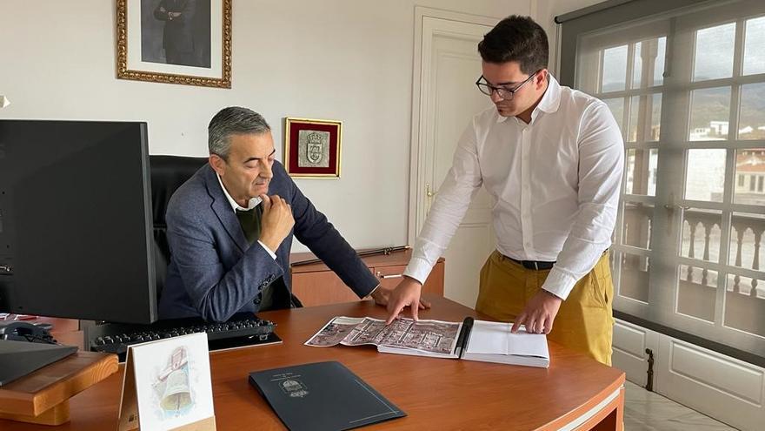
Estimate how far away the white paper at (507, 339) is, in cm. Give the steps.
Edges: (469, 336), (547, 341)
Real size ≈ 18.8 cm
Size in pixels = √((547 - 469)² + (341 - 336)²) = 78 px
Focal length ≈ 600 px
Distance from the camera = focal length · real size / size in pixels = 600 · 18.8 / 78 = 144.6 cm
